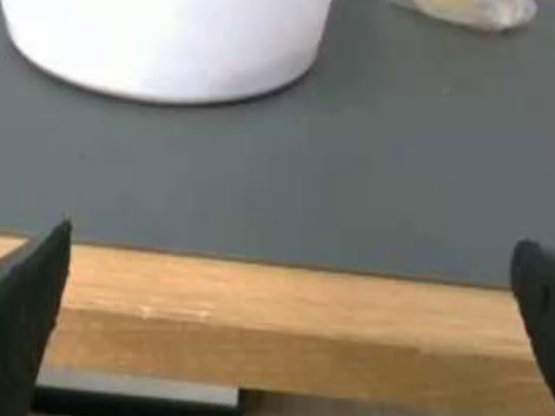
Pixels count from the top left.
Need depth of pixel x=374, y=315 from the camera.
about 21.3 cm
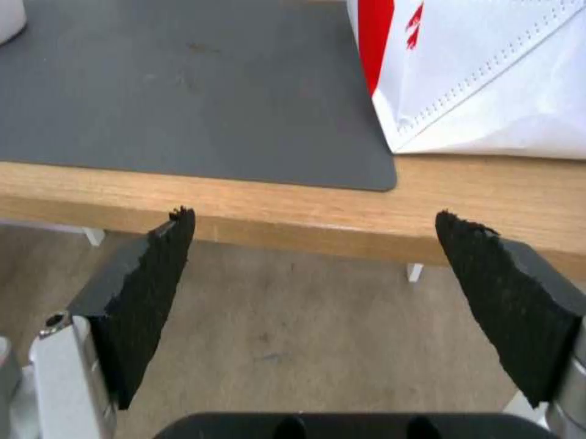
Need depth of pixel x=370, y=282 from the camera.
about 119.9 cm
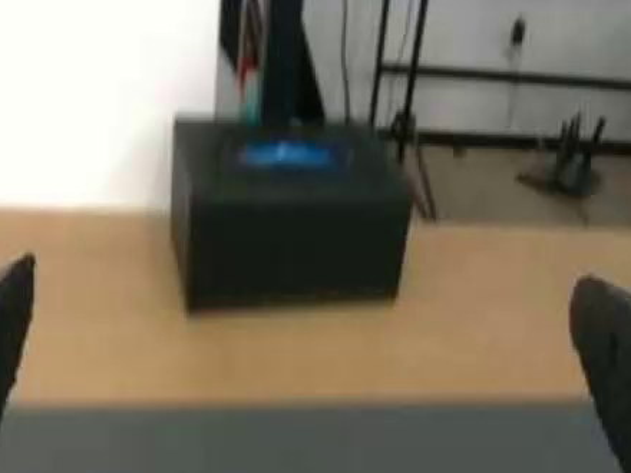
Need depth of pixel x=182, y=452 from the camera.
about 48.7 cm
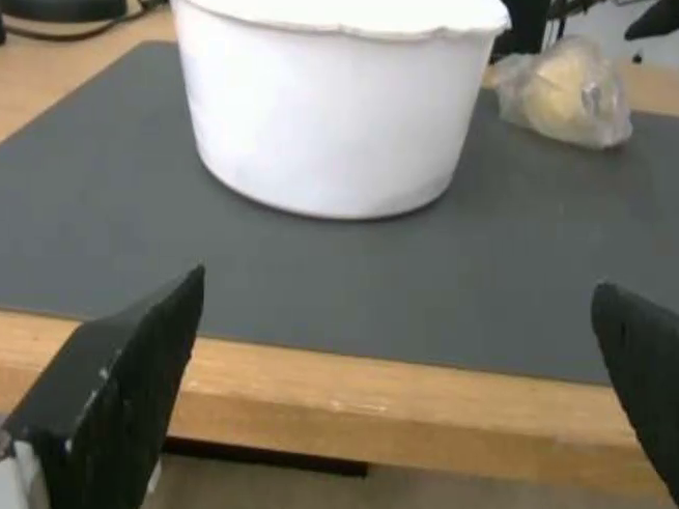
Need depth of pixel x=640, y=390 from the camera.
about 10.5 cm
